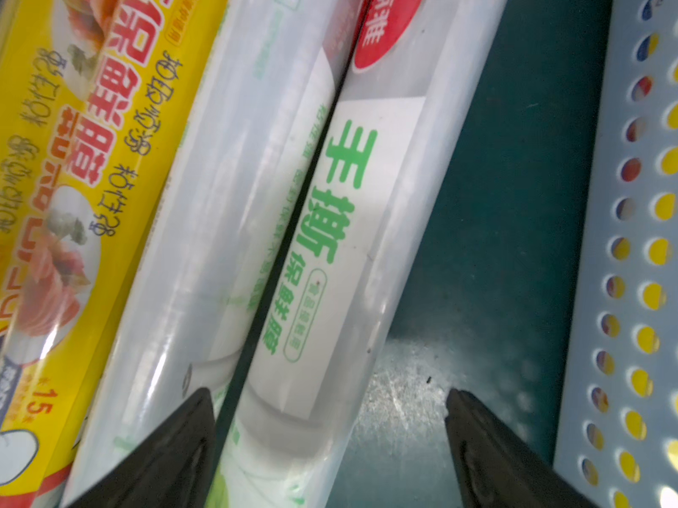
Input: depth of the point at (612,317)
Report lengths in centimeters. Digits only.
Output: 12
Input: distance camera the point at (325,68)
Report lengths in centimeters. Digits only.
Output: 10
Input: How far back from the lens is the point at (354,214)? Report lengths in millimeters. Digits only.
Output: 92
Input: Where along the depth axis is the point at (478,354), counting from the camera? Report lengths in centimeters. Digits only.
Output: 14
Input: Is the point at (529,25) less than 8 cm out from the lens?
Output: Nope
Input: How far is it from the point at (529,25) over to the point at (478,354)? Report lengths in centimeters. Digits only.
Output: 15
